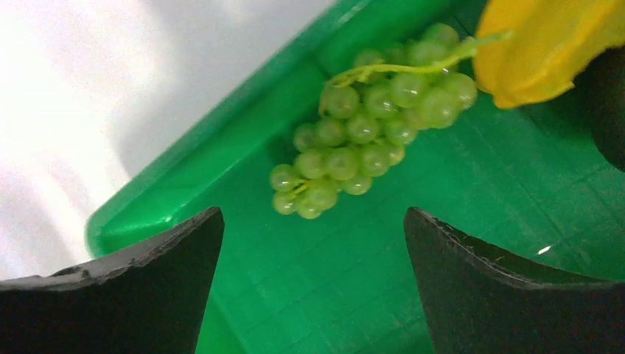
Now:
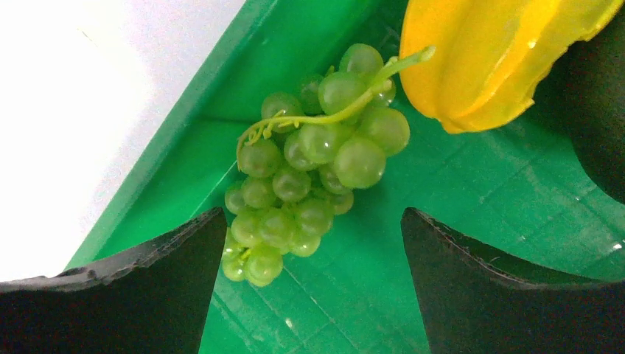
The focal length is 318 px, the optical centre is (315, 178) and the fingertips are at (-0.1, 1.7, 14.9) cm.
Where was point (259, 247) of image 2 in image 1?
[320, 181]
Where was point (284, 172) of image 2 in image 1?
[360, 117]
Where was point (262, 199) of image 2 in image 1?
[334, 138]
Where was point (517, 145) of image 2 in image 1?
[541, 129]
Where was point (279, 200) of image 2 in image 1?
[348, 140]
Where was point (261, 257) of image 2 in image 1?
[321, 188]
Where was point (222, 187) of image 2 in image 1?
[281, 133]
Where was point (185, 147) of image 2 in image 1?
[280, 84]
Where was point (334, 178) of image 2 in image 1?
[400, 127]
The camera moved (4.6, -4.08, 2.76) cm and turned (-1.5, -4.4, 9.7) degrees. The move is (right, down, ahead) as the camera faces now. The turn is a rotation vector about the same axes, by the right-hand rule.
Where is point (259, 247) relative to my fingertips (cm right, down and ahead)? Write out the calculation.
Match in image 1: (320, 181)
Lens distortion: small
Without the rotation = (320, 181) rotated by (1.5, 4.4, -9.7) degrees = (344, 170)
Parallax in x = 344 - 259 = 85 px
Pixels from centre = 344 - 315 = 29 px
Depth = (focal length * move right - pixels from centre * move ahead) / parallax = (318 * 4.6 - 29 * 2.76) / 85 = (1462.8 - 80.04) / 85 = 1382.76 / 85 = 16.3 cm
Right of the camera = (x - centre x) * depth / focal length = (259 - 315) * 16.3 / 318 = -2.9 cm
Down from the camera = (y - centre y) * depth / focal length = (247 - 178) * 16.3 / 318 = 3.5 cm
Offset = (right, down, depth) - fingertips = (-2.9, 3.5, 16.3) - (-0.1, 1.7, 14.9) = (-2.8, 1.8, 1.4) cm
Between the fingers? no
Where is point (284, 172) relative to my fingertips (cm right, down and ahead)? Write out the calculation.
Match in image 1: (360, 117)
Lens distortion: small
Without the rotation = (360, 117) rotated by (1.5, 4.4, -9.7) degrees = (374, 99)
Parallax in x = 374 - 284 = 90 px
Pixels from centre = 374 - 315 = 59 px
Depth = (focal length * move right - pixels from centre * move ahead) / parallax = (318 * 4.6 - 59 * 2.76) / 90 = (1462.8 - 162.84) / 90 = 1299.96 / 90 = 14.4 cm
Right of the camera = (x - centre x) * depth / focal length = (284 - 315) * 14.4 / 318 = -1.4 cm
Down from the camera = (y - centre y) * depth / focal length = (172 - 178) * 14.4 / 318 = -0.3 cm
Offset = (right, down, depth) - fingertips = (-1.4, -0.3, 14.4) - (-0.1, 1.7, 14.9) = (-1.3, -2.0, -0.5) cm
Between the fingers? maybe
